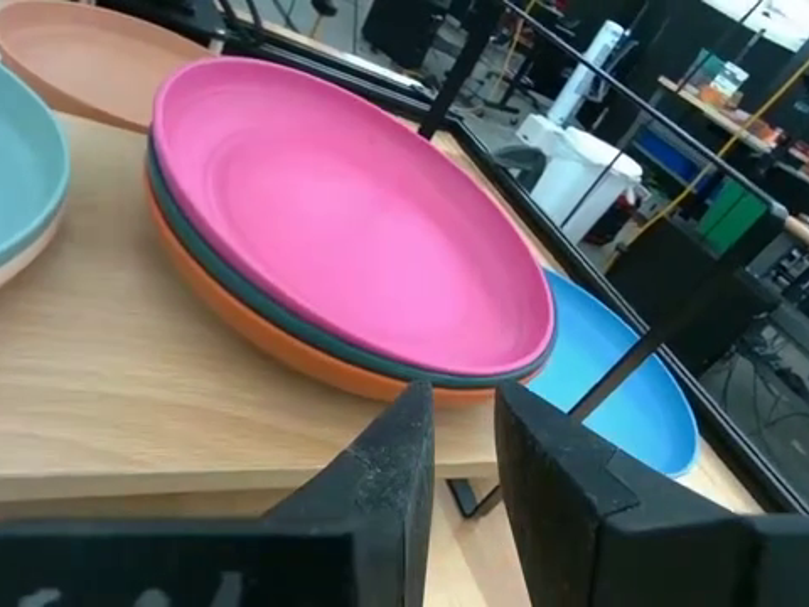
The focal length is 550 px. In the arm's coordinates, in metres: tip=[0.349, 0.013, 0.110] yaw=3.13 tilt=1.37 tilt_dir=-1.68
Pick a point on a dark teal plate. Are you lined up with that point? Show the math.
Dark teal plate: at (228, 277)
Spot straight below the gripper: (319, 601)
Gap right in the image ≈ -0.059 m
Gap up in the image ≈ 0.070 m
Image right, in the arm's axes = (cos(yaw), sin(yaw)) = (cos(3.13), sin(3.13)) = (-1.000, 0.012)
Image up, in the arm's axes = (-sin(yaw), cos(yaw)) = (-0.012, -1.000)
Move = gap right × image right + gap up × image up = -0.059 × (-1.000, 0.012) + 0.070 × (-0.012, -1.000) = (0.058, -0.071) m
Goal = tip + move = (0.349, 0.013) + (0.058, -0.071) = (0.407, -0.058) m
Distance to move = √(0.058² + (-0.071)²) = 0.092 m
Lined up (within 0.02 m)? 0.092 ≥ 0.02, so no
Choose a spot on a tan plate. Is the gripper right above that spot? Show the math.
Tan plate: at (90, 56)
Spot straight below the gripper: (319, 601)
Gap right in the image ≈ -0.232 m
Gap up in the image ≈ 0.354 m
Image right, in the arm's axes = (cos(yaw), sin(yaw)) = (cos(3.13), sin(3.13)) = (-1.000, 0.012)
Image up, in the arm's axes = (-sin(yaw), cos(yaw)) = (-0.012, -1.000)
Move = gap right × image right + gap up × image up = -0.232 × (-1.000, 0.012) + 0.354 × (-0.012, -1.000) = (0.228, -0.357) m
Goal = tip + move = (0.349, 0.013) + (0.228, -0.357) = (0.577, -0.344) m
Distance to move = √(0.228² + (-0.357)²) = 0.424 m
Lined up (within 0.02 m)? 0.424 ≥ 0.02, so no
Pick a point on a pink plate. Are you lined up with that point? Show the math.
Pink plate: at (326, 201)
Spot straight below the gripper: (319, 601)
Gap right in the image ≈ -0.037 m
Gap up in the image ≈ 0.188 m
Image right, in the arm's axes = (cos(yaw), sin(yaw)) = (cos(3.13), sin(3.13)) = (-1.000, 0.012)
Image up, in the arm's axes = (-sin(yaw), cos(yaw)) = (-0.012, -1.000)
Move = gap right × image right + gap up × image up = -0.037 × (-1.000, 0.012) + 0.188 × (-0.012, -1.000) = (0.035, -0.188) m
Goal = tip + move = (0.349, 0.013) + (0.035, -0.188) = (0.384, -0.175) m
Distance to move = √(0.035² + (-0.188)²) = 0.191 m
Lined up (within 0.02 m)? 0.191 ≥ 0.02, so no
